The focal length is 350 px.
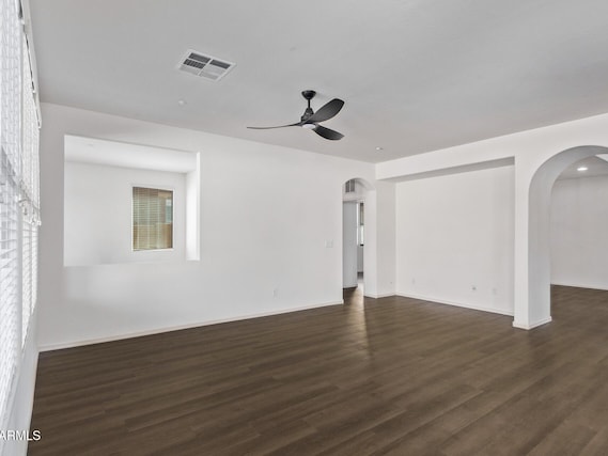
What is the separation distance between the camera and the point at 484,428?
2.46 m

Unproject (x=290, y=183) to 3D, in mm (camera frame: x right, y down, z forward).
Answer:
(-237, -776, 5986)

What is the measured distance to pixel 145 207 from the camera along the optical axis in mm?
7830

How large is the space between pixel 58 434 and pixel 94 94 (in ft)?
10.5

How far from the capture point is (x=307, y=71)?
10.3ft

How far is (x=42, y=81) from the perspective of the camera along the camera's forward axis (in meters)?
3.39

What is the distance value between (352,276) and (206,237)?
4381mm

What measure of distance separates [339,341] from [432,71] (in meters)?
3.19

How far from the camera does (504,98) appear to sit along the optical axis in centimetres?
373

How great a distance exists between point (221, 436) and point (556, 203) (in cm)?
975

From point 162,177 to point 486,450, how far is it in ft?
25.4

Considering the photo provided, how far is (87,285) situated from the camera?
168 inches

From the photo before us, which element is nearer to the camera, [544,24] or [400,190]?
[544,24]

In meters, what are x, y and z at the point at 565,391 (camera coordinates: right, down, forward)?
(2.30, 1.44, 3.03)

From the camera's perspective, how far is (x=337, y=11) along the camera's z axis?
231 centimetres

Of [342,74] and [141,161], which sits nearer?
[342,74]

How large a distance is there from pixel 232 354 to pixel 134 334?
60.6 inches

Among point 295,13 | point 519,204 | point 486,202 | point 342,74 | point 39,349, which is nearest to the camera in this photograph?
point 295,13

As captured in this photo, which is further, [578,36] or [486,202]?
[486,202]

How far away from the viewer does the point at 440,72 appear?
314 cm

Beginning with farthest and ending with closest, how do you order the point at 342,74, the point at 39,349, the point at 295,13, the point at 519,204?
the point at 519,204
the point at 39,349
the point at 342,74
the point at 295,13

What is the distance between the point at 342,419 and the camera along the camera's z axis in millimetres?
2572

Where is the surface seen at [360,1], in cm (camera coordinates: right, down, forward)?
(36, -145, 221)
